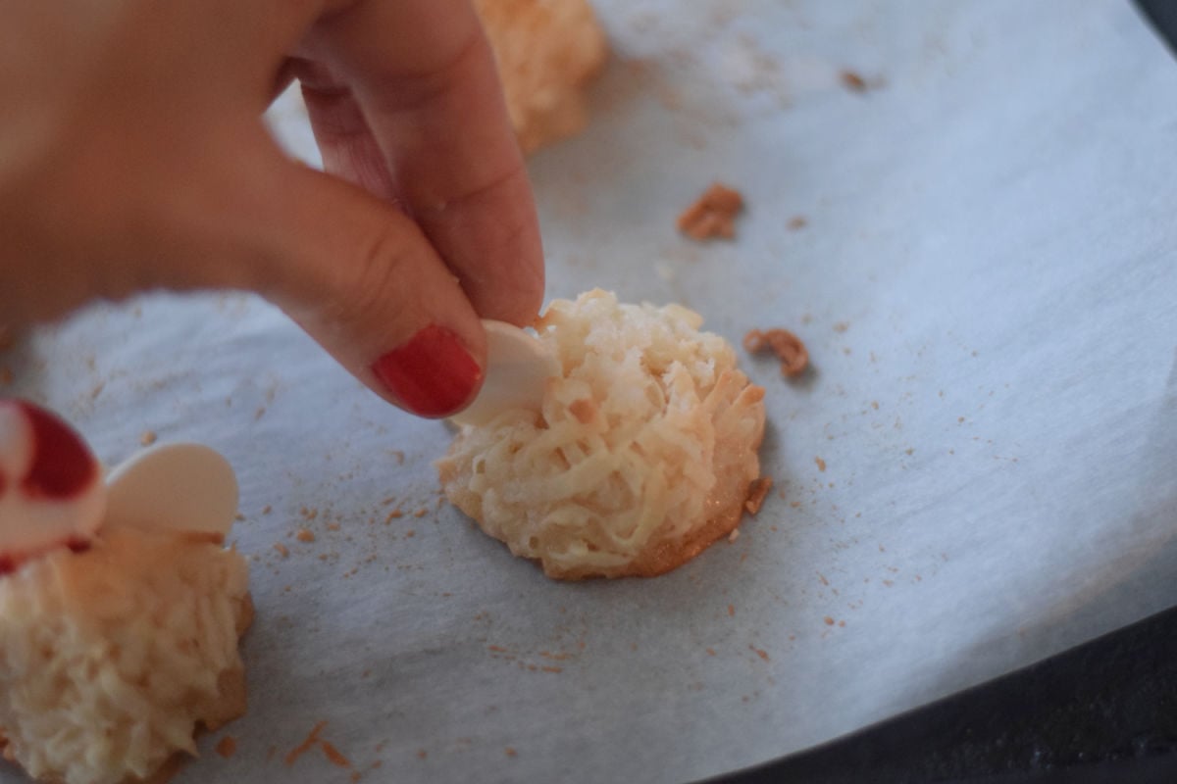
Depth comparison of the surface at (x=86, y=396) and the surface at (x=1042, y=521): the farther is the surface at (x=86, y=396).
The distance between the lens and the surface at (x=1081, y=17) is 27.5 centimetres.
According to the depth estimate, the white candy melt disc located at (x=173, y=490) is 21.5 centimetres from the camera.
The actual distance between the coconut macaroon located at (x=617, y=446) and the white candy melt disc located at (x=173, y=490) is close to 6.2 centimetres.
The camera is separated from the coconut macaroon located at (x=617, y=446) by 22.2 centimetres.
